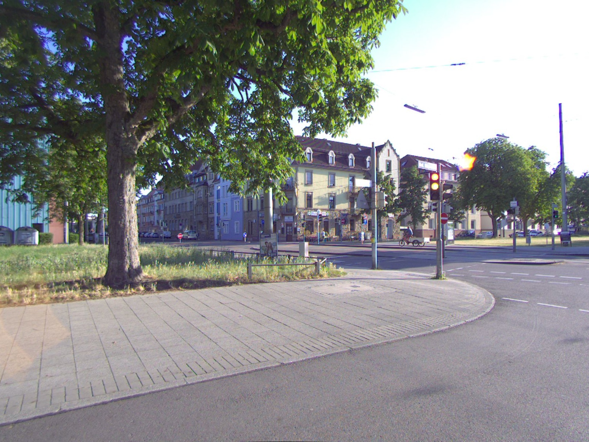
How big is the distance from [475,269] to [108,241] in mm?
11965

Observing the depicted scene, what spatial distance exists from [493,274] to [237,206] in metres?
57.8

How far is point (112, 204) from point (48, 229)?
34.7 metres

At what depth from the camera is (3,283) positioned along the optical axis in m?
7.21

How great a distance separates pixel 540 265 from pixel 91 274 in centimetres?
1496

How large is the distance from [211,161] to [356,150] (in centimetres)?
5587

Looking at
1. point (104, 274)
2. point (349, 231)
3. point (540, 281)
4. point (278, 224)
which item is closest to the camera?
point (104, 274)

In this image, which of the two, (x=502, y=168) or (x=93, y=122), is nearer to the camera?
(x=93, y=122)

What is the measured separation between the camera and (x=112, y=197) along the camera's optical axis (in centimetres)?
751

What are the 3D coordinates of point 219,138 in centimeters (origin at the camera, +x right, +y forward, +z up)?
(-255, 1226, 268)

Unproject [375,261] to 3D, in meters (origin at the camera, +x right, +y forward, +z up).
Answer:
(3.71, 16.66, -1.78)

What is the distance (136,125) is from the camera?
25.8 feet

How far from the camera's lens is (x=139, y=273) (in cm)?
796

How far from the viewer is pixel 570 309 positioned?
6725 millimetres

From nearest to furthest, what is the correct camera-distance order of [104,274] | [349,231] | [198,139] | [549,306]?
[549,306] < [104,274] < [198,139] < [349,231]

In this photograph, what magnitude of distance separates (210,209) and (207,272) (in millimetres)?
71100

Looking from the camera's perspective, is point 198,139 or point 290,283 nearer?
point 290,283

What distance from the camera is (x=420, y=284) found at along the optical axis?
8924mm

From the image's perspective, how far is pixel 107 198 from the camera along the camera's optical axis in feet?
24.7

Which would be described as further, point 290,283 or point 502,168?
point 502,168

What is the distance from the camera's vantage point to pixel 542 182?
6163cm

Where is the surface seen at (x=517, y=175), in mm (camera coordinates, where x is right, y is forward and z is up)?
(33826, 55666, 6675)

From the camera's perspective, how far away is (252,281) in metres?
8.55
